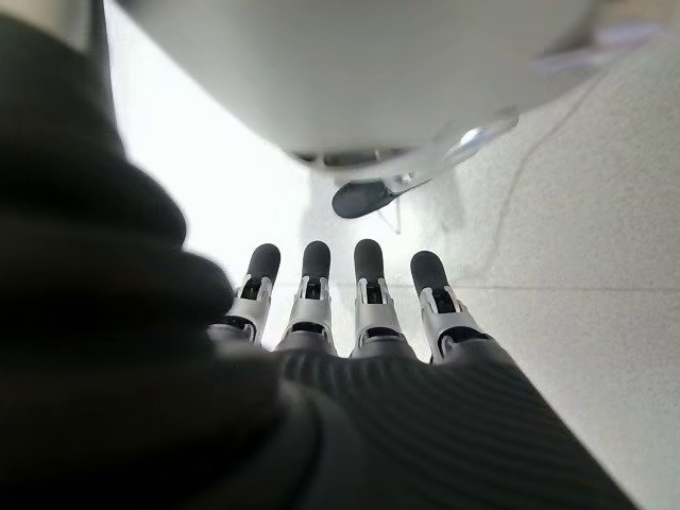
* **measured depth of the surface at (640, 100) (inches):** 17
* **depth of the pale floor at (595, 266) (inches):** 19
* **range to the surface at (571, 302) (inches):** 20
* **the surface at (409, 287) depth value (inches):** 22
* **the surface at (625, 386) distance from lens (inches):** 20
